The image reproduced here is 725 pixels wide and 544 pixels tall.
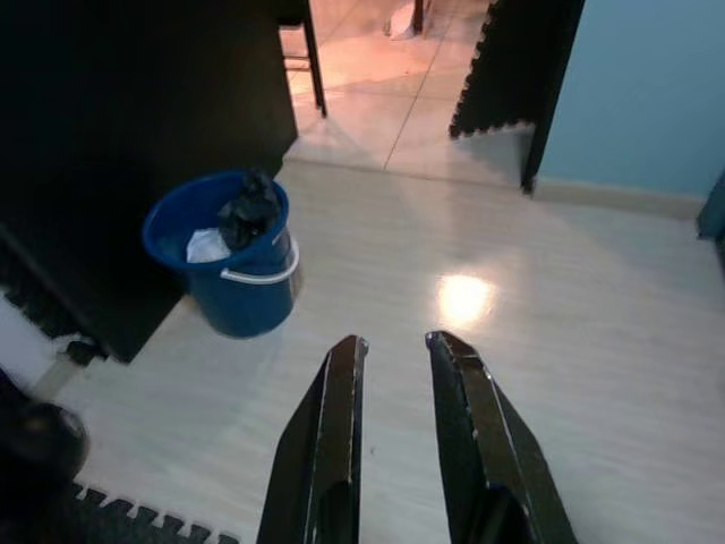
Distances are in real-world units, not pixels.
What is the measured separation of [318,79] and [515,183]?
0.750 meters

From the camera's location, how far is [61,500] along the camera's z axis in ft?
2.759

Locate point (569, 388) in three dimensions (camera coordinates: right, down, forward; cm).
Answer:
(41.4, 24.2, 94.9)

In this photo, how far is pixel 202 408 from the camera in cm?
95.4

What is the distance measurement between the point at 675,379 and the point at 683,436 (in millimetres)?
119

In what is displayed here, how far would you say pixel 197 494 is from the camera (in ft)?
2.780

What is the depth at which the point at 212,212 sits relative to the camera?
1065mm

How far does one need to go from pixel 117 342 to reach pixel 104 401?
4.88 inches

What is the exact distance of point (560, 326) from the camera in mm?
1044

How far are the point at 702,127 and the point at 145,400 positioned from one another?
1.382 m

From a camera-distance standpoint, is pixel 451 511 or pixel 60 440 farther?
pixel 60 440

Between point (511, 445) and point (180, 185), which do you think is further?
point (180, 185)

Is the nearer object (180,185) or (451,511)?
(451,511)

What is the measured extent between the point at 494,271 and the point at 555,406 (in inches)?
14.27

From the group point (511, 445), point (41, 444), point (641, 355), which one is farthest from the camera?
point (641, 355)

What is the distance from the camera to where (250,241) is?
1047 millimetres

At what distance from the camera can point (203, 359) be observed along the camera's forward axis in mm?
1031

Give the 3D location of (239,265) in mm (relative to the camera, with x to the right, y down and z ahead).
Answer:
(-238, -7, 873)

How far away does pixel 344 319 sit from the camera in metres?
1.084

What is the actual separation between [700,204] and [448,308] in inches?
28.90

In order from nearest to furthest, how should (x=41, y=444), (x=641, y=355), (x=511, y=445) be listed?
(x=511, y=445) → (x=41, y=444) → (x=641, y=355)

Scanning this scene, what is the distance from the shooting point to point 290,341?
1051mm

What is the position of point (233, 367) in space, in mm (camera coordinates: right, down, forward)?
(-289, 214, 1013)
